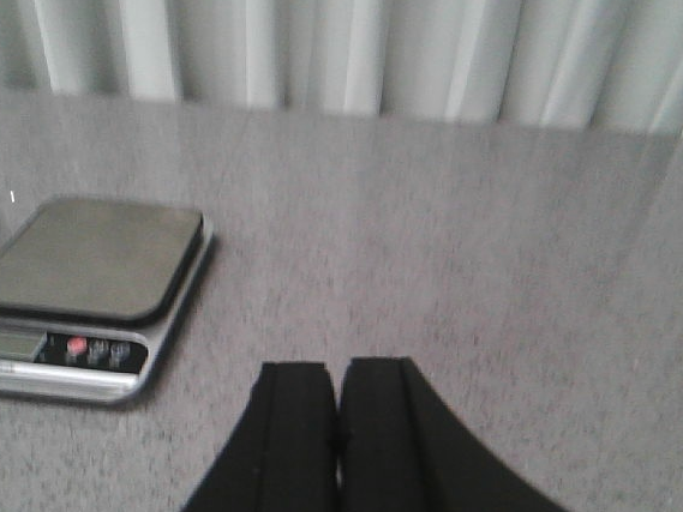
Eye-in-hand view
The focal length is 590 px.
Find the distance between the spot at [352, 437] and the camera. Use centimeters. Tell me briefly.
Seen from the camera, the spot at [352, 437] lies at a depth of 8.8 centimeters.
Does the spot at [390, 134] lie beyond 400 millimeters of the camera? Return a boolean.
true
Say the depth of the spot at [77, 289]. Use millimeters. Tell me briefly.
Along the camera's viewing axis, the spot at [77, 289] is 417 millimeters out.
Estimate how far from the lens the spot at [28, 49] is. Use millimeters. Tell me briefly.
The range from the camera to the spot at [28, 49] is 777 millimeters.
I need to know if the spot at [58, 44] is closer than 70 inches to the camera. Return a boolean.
true
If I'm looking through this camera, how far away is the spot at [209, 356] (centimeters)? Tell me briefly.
The distance from the camera to the spot at [209, 356] is 42.2 centimeters.
